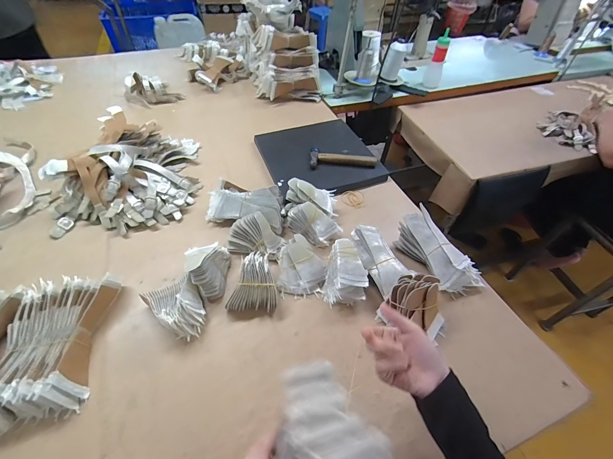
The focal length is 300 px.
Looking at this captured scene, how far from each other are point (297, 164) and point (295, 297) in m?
0.39

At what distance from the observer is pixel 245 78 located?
3.904 ft

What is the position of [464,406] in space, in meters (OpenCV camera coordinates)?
(0.208, 0.232, 0.393)

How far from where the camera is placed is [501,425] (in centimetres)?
46.1

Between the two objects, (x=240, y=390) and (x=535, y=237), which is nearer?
(x=240, y=390)

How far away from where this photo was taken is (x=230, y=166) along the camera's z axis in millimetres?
851

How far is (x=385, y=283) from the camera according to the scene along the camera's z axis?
57.8 cm

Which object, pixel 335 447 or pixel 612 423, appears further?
pixel 612 423

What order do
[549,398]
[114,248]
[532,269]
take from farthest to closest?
[532,269] → [114,248] → [549,398]

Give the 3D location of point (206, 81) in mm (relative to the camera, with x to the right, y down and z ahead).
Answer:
(-362, -536, 1084)

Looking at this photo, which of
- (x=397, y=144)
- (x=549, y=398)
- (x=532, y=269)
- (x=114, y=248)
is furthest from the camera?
(x=397, y=144)

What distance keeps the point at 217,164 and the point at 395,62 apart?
2.535 feet

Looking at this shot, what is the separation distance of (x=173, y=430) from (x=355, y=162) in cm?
70.3

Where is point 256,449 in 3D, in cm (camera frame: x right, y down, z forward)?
(-5.8, 25.5, 34.6)

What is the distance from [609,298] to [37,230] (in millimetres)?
1946

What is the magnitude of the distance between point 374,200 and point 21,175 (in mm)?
916

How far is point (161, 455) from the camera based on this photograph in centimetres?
42.0

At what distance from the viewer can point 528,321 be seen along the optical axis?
1333 millimetres

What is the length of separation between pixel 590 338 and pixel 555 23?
1.55 metres

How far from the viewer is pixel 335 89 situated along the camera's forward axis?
1094 mm

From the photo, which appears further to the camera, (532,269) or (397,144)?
(397,144)

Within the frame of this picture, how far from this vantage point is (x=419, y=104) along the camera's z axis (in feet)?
3.95

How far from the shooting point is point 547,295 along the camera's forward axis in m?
1.40
